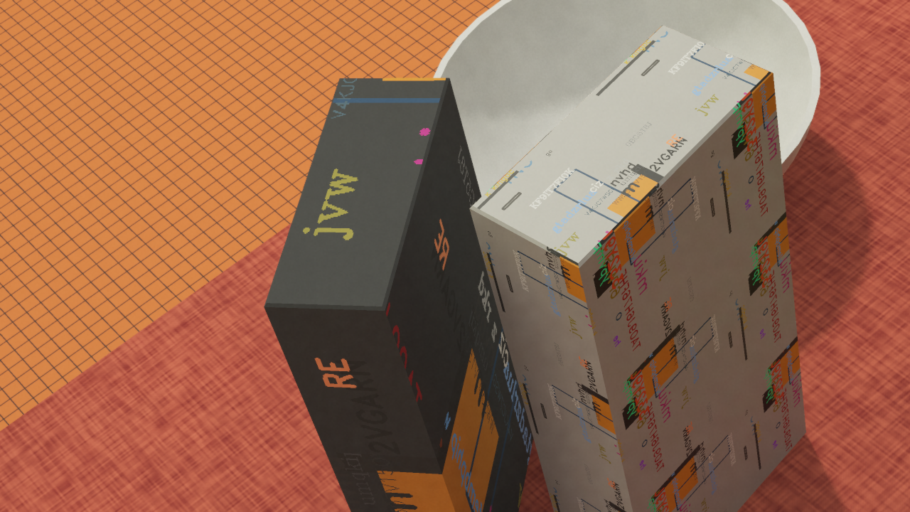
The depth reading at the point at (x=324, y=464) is 677 mm.
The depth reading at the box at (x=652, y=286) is 518 mm.
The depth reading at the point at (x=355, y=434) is 544 mm.
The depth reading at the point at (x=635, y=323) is 519 mm.
